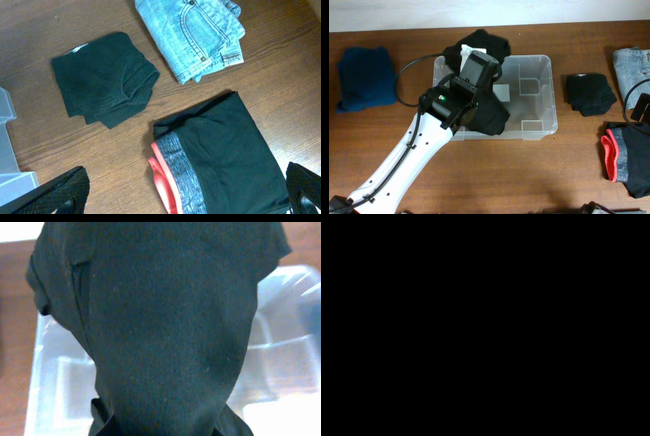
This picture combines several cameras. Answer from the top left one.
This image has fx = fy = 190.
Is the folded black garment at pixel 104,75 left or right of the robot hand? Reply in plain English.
My answer: left.
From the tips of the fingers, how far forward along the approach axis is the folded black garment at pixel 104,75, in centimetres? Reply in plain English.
Close to 25.7 cm.
